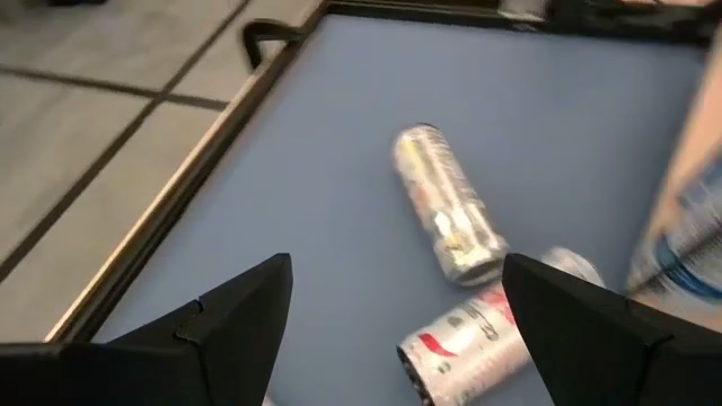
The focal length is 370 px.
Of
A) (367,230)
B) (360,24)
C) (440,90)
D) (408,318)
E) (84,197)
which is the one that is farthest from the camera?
(84,197)

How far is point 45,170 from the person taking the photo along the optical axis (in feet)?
5.817

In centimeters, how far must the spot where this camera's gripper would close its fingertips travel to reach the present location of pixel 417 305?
22.7

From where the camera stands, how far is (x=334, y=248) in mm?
363

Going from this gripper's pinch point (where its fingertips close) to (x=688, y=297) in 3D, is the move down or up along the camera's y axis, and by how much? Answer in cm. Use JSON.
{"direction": "down", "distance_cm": 3.9}

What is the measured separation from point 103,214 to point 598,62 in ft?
6.017

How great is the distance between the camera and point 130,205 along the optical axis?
1592mm

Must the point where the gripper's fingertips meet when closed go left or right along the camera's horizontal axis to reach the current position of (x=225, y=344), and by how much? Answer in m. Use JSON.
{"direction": "left", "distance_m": 0.036}

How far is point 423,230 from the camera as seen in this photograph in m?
0.365

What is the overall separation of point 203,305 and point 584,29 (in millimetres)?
609

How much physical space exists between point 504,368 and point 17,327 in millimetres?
1753

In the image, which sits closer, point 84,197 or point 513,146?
point 513,146

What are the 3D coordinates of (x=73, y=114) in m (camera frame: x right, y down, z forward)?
(-1.621, -0.505, 2.015)

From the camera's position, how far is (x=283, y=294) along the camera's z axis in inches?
3.82

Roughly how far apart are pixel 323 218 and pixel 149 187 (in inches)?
61.61

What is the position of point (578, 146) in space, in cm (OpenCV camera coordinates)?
(24.1, -6.7, 40.9)

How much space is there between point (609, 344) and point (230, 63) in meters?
2.365

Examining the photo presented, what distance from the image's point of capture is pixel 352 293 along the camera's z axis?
335mm

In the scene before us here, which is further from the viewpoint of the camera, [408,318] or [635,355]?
[408,318]

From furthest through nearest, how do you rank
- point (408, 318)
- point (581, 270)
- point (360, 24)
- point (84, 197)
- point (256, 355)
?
point (84, 197), point (360, 24), point (408, 318), point (581, 270), point (256, 355)

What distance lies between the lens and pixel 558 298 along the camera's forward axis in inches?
3.15

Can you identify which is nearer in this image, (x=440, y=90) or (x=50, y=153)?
(x=440, y=90)

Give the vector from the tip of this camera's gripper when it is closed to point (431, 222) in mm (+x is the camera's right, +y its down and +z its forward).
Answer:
(49, -3, 215)

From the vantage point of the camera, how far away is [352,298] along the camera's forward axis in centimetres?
33.2

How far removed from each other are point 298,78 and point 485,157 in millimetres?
291

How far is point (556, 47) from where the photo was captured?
514 mm

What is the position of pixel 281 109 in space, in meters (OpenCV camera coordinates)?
(-0.112, -0.128, 0.493)
